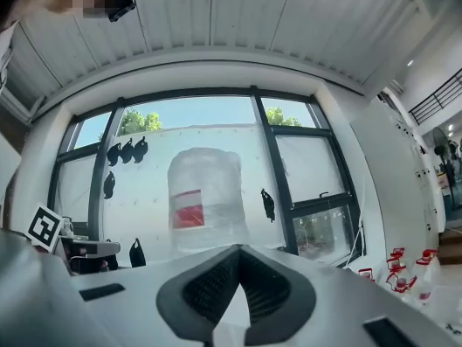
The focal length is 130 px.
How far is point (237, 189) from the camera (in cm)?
42.1
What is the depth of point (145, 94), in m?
1.31
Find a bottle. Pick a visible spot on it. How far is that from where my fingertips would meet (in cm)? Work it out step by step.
Where the fingertips would meet: at (231, 245), depth ≈ 10.7 cm
Bottle: at (203, 199), depth ≈ 35.3 cm
Forward = object depth - fingertip depth = 35.3 - 10.7 = 24.6 cm
Right of the fingertips ≈ -9.0 cm
Down from the fingertips ≈ -0.8 cm
Distance = sqrt(forward^2 + right^2 + down^2) = sqrt(24.6^2 + (-9.0)^2 + (-0.8)^2) = 26.2 cm
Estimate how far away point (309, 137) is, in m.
1.44
